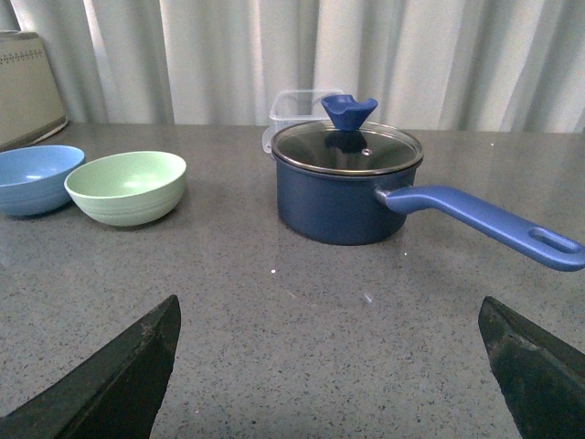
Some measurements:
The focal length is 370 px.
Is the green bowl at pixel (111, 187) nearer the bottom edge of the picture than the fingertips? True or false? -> False.
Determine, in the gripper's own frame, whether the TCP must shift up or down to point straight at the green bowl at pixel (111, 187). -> It's down in the gripper's frame.
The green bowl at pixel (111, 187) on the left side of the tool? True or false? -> True
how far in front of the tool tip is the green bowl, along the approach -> 13.6 inches from the fingertips.
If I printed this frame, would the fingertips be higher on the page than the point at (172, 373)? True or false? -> True.
